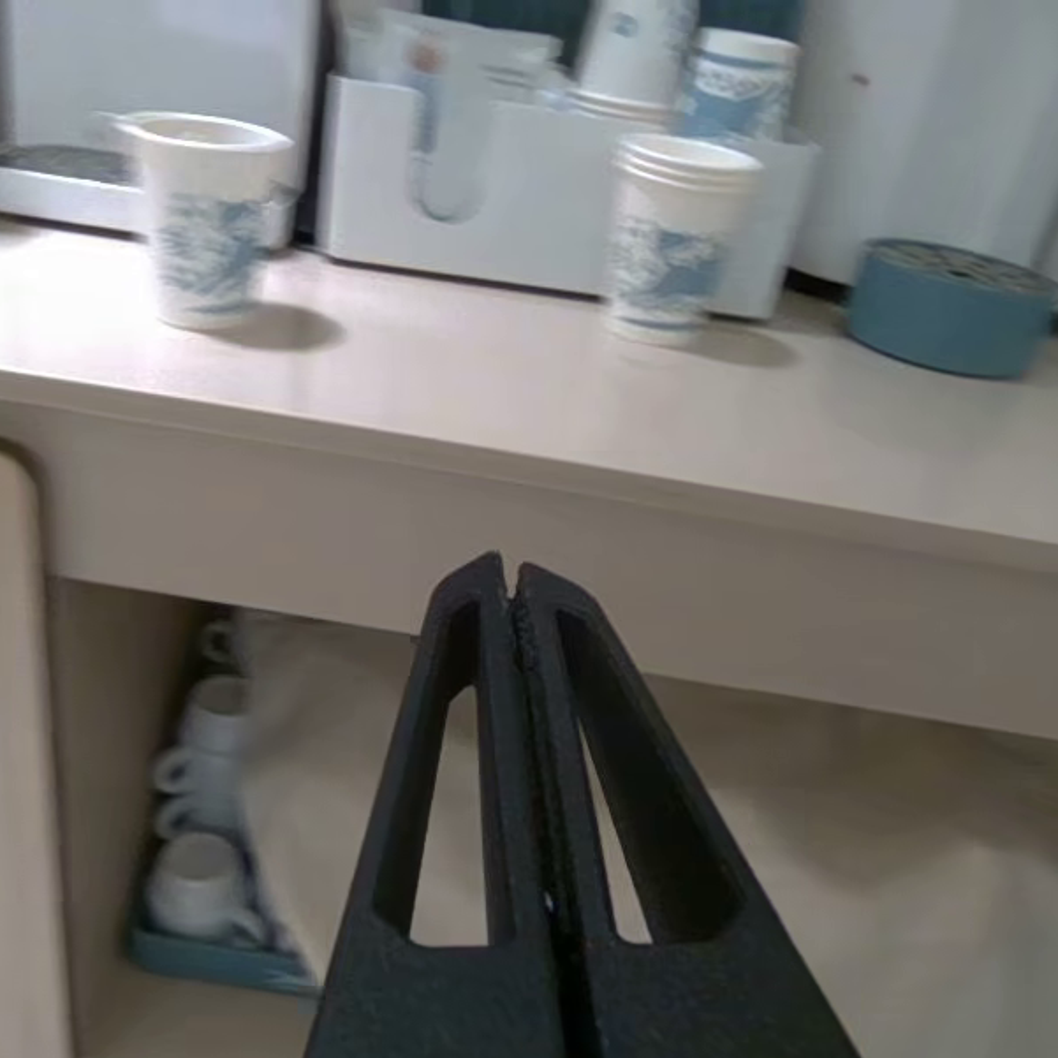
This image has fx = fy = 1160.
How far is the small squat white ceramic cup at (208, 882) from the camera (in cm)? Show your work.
Real span ≈ 7.5 cm
Opposite edges: (204, 939), (213, 834)
Span in pixels = √((213 − 204)² + (939 − 834)²) = 105 px
Distance = focal length × real span / span in pixels = 1160 × 7.5 / 105 = 82.9 cm
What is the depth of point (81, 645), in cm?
62.4
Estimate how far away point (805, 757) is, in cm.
81.7
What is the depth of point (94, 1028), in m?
0.795
